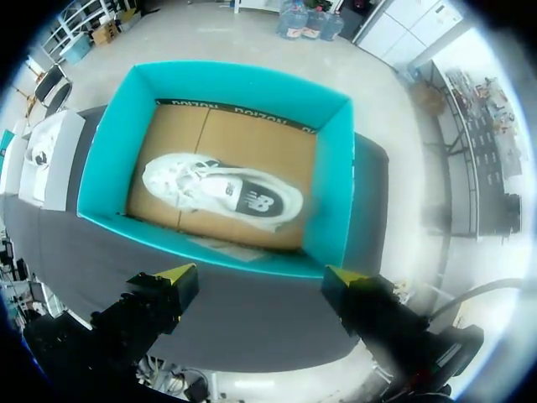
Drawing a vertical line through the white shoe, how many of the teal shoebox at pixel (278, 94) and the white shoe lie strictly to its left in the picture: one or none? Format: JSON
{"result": "none"}
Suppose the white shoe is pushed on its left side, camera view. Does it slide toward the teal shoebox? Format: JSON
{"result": "yes"}
